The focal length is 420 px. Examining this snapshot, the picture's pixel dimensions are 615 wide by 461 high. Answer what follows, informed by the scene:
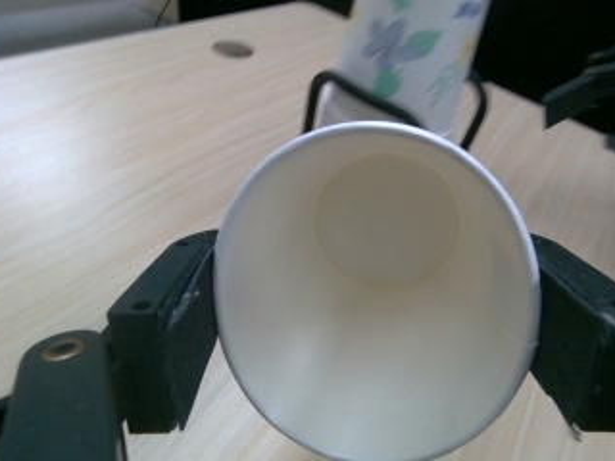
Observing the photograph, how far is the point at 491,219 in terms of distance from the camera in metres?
0.09

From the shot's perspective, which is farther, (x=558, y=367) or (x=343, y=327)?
(x=343, y=327)

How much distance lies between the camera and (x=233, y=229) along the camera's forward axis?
88mm

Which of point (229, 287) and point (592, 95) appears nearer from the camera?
point (229, 287)

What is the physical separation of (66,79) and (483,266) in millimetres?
421

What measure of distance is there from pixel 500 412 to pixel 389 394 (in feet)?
0.08

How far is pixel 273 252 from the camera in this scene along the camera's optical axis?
101mm

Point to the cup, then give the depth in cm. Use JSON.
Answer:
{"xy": [377, 308], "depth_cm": 11.9}

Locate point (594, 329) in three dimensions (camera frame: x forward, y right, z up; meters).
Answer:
(0.064, 0.045, -0.016)

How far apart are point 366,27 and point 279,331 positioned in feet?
0.47

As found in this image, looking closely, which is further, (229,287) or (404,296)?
(404,296)

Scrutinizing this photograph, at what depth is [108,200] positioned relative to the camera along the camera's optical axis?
290 mm

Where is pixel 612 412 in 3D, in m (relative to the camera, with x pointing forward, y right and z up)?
(0.067, 0.050, -0.030)

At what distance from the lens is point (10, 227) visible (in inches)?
10.21

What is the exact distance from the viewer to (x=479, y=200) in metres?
0.09

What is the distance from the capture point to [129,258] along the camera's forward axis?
259 mm

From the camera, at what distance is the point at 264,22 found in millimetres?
584
